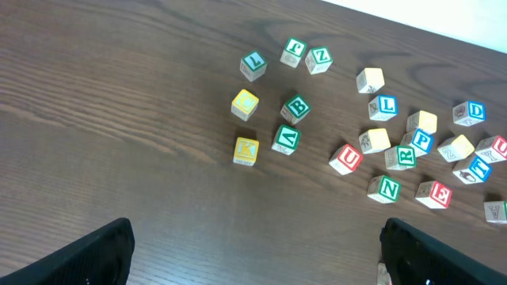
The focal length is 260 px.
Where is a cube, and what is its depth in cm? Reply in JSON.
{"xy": [252, 64], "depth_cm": 38.8}
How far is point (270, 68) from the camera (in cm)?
42.5
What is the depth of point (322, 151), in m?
0.396
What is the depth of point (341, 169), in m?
0.379
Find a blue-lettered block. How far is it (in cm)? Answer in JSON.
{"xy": [383, 106], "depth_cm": 39.7}
